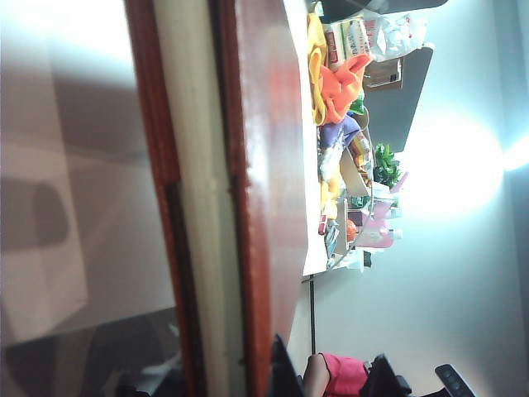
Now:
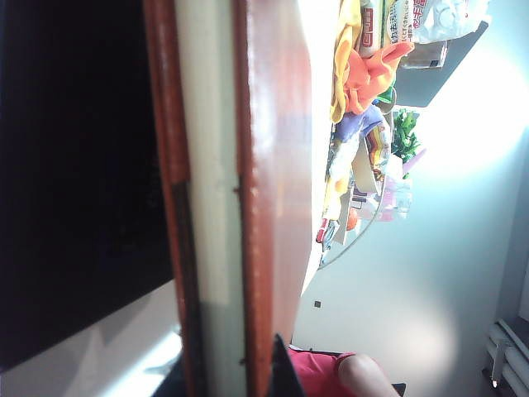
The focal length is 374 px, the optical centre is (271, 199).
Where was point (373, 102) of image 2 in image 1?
[348, 113]
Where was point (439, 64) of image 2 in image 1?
[397, 78]
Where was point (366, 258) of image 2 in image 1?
[379, 324]
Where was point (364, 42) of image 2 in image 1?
[331, 59]
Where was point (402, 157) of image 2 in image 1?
[388, 185]
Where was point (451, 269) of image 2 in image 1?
[468, 323]
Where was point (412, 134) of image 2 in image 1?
[393, 164]
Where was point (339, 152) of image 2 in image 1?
[326, 155]
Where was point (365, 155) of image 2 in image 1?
[350, 160]
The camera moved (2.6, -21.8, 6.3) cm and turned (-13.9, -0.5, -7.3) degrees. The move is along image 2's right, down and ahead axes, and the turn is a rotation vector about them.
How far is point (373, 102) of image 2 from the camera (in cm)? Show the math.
Match in image 1: (348, 113)
Lens distortion: small
With the camera's turn undone = (348, 113) rotated by (13.9, 0.5, 7.3) degrees = (376, 22)
Disparity in y = 22 - 102 = -80 px
Pixels from centre = 22 - 199 = -177 px
Depth = (focal length · move down - pixels from centre · move ahead) / disparity = (374 · (-21.8) - (-177) · 6.3) / (-80) = (-8153.2 - (-1115.1)) / (-80) = -7038.1 / (-80) = 88.0 cm
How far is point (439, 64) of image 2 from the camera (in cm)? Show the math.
Match in image 1: (397, 78)
Lens distortion: small
With the camera's turn undone = (397, 78) rotated by (13.9, 0.5, 7.3) degrees = (437, -13)
Disparity in y = -13 - 64 = -77 px
Pixels from centre = -13 - 199 = -212 px
Depth = (focal length · move down - pixels from centre · move ahead) / disparity = (374 · (-21.8) - (-212) · 6.3) / (-77) = (-8153.2 - (-1335.6)) / (-77) = -6817.6 / (-77) = 88.5 cm
